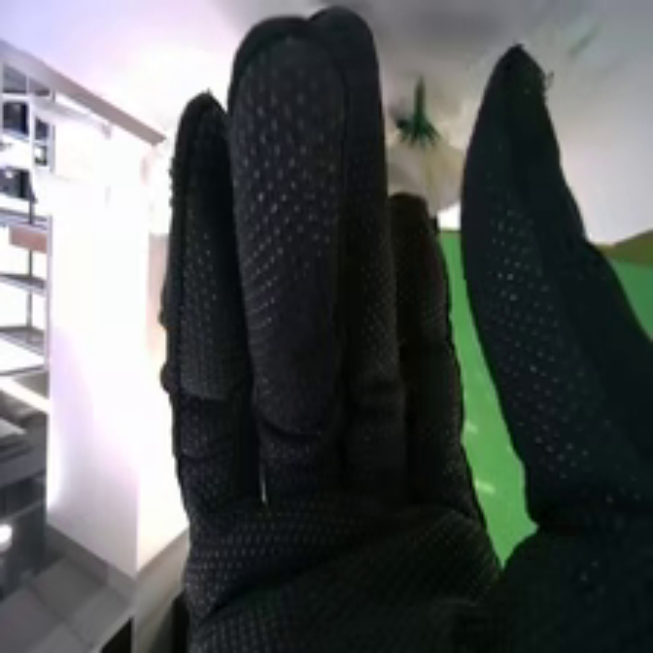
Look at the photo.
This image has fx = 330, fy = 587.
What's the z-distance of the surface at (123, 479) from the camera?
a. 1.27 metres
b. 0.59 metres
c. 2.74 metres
c
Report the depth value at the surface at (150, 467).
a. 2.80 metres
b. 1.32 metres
a
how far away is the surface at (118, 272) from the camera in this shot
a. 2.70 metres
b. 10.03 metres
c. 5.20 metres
a
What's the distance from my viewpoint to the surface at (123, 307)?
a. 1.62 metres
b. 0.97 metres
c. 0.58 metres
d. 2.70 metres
d
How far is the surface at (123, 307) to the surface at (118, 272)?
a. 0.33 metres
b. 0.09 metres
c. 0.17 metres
c
